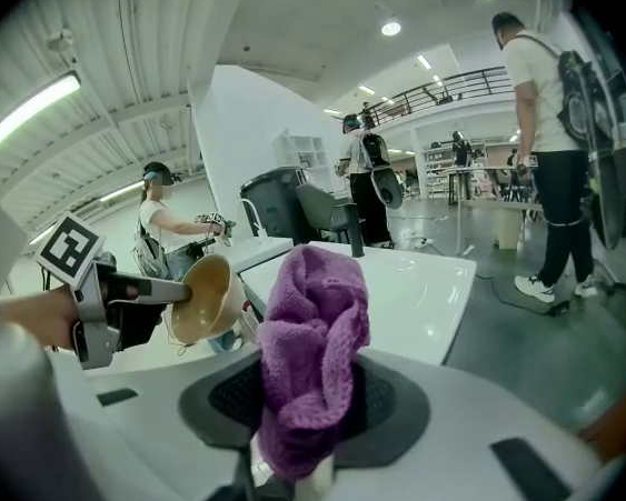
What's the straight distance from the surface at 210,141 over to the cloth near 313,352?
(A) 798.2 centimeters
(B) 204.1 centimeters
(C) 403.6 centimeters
B
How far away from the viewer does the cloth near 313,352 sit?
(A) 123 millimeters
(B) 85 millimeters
B
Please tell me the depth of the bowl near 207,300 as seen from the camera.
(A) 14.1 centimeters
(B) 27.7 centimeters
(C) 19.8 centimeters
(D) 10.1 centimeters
C
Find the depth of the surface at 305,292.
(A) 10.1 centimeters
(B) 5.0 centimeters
A
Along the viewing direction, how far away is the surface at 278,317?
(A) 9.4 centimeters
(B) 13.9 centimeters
A
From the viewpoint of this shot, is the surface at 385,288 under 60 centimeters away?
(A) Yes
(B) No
A
